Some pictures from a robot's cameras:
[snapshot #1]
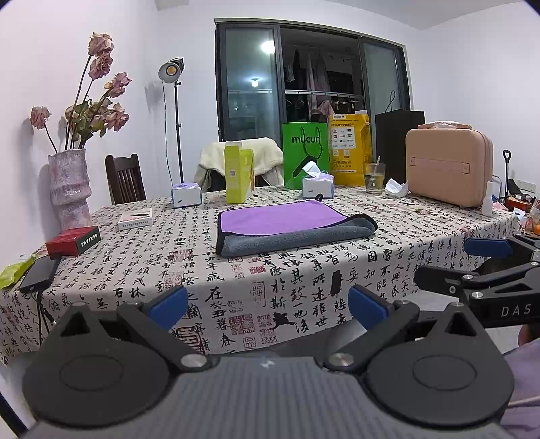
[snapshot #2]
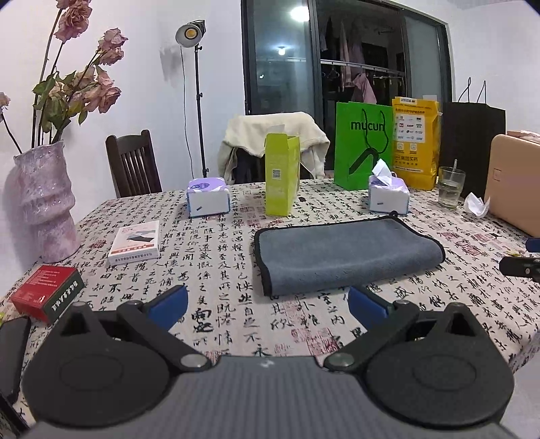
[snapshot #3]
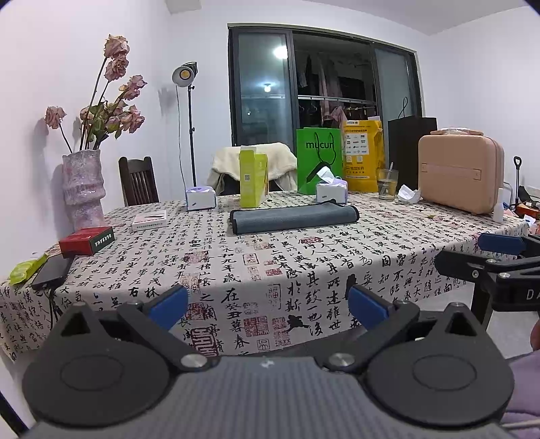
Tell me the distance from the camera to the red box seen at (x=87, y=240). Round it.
0.42 m

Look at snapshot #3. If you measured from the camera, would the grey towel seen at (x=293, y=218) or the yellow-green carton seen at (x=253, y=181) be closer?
the grey towel

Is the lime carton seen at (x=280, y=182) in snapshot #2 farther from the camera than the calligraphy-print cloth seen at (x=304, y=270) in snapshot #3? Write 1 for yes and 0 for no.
1

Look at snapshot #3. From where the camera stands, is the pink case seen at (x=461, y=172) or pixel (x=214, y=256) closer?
pixel (x=214, y=256)

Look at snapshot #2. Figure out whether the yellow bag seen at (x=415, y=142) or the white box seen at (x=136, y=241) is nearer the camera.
the white box

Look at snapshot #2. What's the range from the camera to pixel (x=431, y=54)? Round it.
1.88 m

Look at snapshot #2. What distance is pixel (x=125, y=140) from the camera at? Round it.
0.90 m

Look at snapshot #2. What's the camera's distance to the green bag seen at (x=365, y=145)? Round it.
0.69 m

